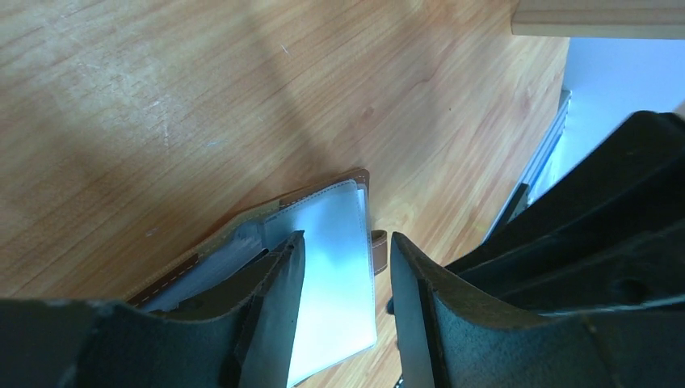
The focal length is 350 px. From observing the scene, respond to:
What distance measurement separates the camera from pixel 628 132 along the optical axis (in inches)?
4.87

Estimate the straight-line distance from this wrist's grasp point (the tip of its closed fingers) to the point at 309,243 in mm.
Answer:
18

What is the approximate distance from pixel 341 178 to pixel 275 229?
4.3 cm

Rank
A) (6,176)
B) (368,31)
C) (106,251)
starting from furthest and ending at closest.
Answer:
(368,31), (106,251), (6,176)

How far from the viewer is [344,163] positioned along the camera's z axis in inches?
6.60

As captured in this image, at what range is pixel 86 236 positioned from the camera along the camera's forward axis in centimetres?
9.2

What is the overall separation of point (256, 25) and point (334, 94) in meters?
0.045

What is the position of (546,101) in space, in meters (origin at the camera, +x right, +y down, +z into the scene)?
(0.262, -0.127, 0.459)

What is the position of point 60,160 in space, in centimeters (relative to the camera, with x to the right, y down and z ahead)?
(-6.9, -0.9, 8.3)

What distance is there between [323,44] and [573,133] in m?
0.626

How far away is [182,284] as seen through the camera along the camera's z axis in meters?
0.117

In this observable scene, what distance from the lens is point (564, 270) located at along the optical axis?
4.88 inches

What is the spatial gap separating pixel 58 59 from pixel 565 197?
0.529ft

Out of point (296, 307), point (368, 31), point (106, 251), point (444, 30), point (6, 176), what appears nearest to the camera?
point (6, 176)

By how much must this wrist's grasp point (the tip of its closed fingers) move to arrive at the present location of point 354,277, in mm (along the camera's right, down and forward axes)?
(4, 25, 34)

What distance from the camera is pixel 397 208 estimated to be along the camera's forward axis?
0.731 feet

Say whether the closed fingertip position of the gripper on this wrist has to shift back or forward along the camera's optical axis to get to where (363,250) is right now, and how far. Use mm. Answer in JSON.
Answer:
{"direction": "forward", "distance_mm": 31}

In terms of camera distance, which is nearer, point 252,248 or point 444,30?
point 252,248

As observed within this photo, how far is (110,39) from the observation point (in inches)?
3.28

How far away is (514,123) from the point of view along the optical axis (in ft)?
1.218

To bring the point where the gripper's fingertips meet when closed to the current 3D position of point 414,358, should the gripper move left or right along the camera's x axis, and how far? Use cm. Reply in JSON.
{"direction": "right", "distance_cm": 1.9}

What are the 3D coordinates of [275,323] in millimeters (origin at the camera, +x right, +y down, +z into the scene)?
(-19, 33, 90)

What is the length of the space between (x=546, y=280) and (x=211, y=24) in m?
0.139

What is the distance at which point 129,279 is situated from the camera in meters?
0.104

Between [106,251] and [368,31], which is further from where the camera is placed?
[368,31]

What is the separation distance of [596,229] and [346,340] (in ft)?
0.448
